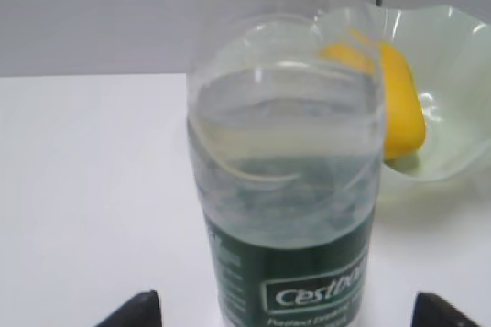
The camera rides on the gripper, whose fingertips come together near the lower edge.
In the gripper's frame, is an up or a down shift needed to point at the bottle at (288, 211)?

Up

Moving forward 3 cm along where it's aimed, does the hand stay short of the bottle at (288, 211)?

No

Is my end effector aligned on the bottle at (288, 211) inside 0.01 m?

No

